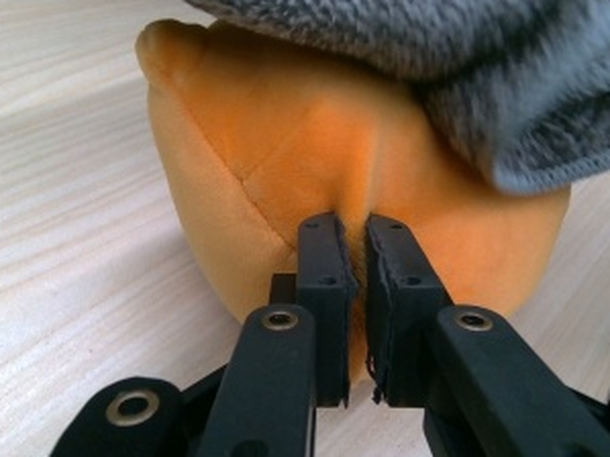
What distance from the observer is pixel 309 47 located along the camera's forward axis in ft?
0.355

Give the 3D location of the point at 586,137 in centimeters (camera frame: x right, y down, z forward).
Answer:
(7.9, -2.5, 12.2)

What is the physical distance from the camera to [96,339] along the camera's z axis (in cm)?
15.6

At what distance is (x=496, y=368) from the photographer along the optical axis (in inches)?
2.38

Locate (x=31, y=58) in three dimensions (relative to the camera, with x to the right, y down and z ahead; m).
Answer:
(-0.146, -0.091, 0.237)

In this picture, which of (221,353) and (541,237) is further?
(221,353)

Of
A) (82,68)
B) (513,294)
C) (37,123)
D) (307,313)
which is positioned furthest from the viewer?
(82,68)

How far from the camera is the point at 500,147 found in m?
0.113

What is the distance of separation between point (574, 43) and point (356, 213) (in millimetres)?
68

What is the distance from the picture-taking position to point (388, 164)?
0.355 ft

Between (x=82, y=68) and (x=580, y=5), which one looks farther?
(x=82, y=68)

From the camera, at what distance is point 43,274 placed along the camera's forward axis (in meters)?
0.166

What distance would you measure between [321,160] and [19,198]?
0.146 metres

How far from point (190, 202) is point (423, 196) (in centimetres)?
6.0

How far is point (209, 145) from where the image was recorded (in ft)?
0.360

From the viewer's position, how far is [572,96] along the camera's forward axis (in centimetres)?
11.5

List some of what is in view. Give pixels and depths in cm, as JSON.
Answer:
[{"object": "orange plush", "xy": [309, 178], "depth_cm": 10.5}]

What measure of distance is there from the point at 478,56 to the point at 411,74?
0.086ft
